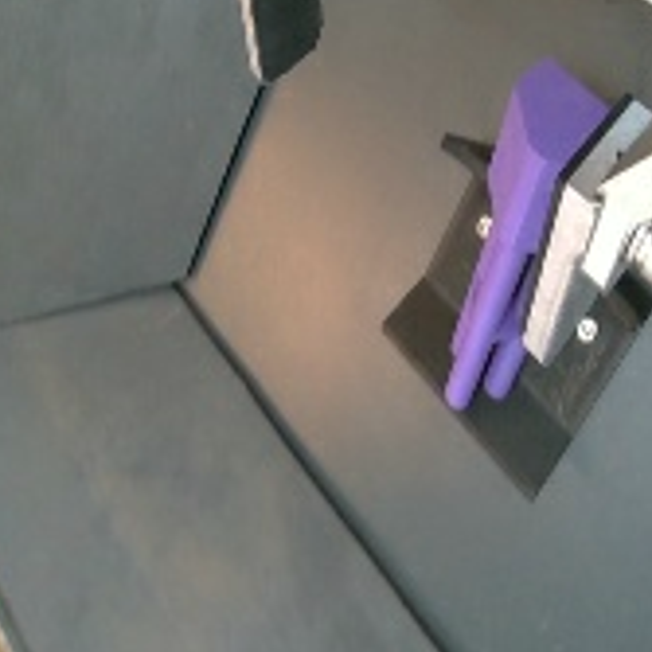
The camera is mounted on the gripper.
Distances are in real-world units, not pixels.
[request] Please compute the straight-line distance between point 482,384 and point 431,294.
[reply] 0.056 m
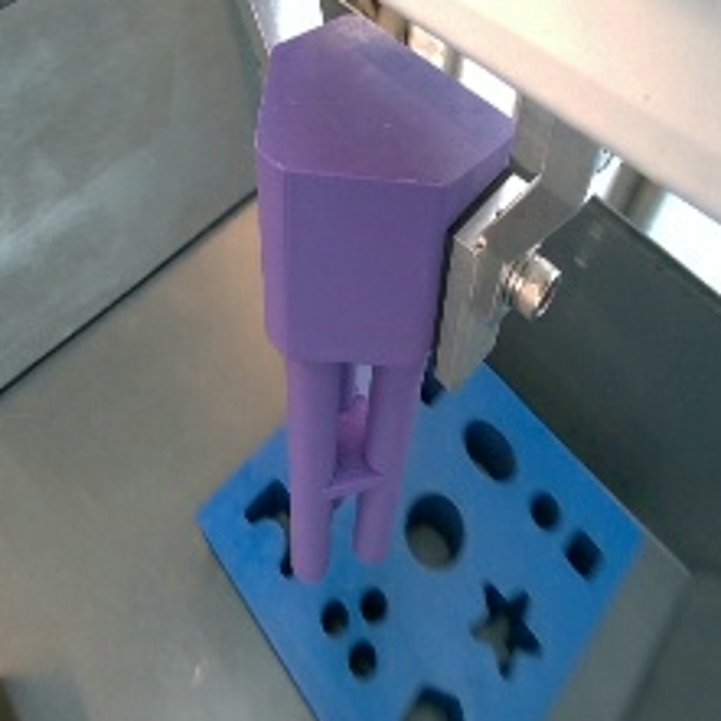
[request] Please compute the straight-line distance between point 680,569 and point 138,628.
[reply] 0.422 m
